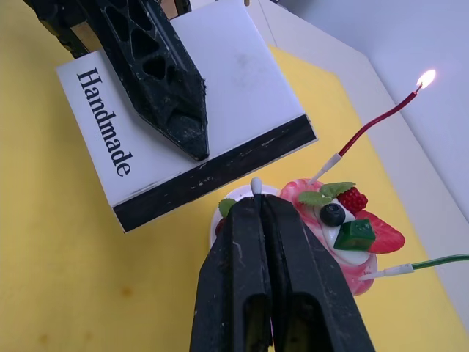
width of the black strip, in millimeters?
=> 11 mm
Tell me how long the black strip is, end to end. (in millimeters)
=> 82 mm
Q: distance between the matchbox and the match, in millimeters?
=> 37 mm
